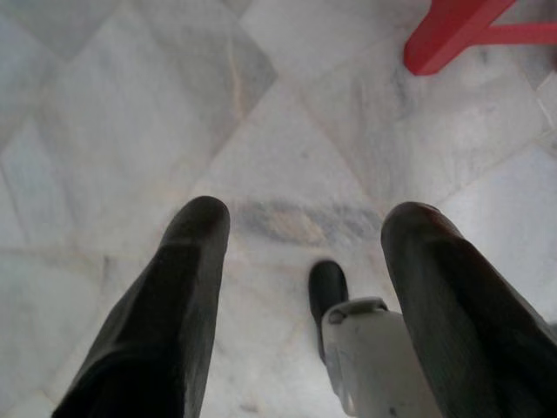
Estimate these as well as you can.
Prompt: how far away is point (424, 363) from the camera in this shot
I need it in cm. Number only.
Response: 7.8

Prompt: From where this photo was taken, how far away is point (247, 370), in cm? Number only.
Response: 65.0

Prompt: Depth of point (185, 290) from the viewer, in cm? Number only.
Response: 6.3

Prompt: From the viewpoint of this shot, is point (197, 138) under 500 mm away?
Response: no

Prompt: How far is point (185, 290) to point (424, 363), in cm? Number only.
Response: 5.4

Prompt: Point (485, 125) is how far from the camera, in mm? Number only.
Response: 665

